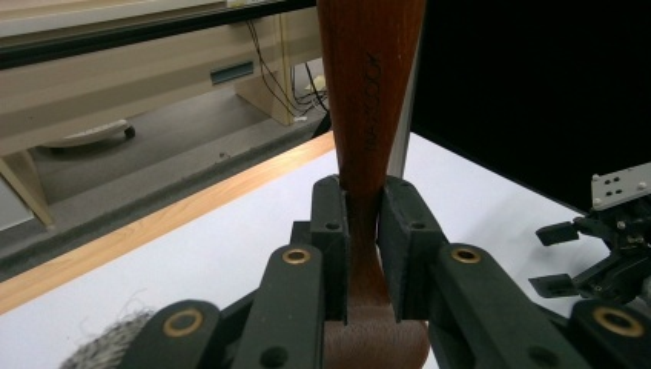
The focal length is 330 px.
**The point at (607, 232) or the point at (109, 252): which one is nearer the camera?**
point at (607, 232)

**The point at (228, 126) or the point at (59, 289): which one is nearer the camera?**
point at (59, 289)

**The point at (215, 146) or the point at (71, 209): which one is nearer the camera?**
point at (71, 209)

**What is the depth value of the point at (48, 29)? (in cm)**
96.2

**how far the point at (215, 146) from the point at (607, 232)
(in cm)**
155.8

